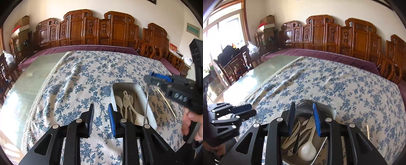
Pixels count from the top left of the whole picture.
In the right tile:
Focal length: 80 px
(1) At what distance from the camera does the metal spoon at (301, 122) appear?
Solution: Approximately 0.245 meters.
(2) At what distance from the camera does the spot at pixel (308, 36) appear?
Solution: Approximately 1.230 meters.
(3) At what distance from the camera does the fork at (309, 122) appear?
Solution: Approximately 0.243 meters.
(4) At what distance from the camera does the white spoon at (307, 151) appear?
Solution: Approximately 0.154 meters.
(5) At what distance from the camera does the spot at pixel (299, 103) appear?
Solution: Approximately 0.325 meters.
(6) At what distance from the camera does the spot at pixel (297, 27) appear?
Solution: Approximately 1.245 meters.
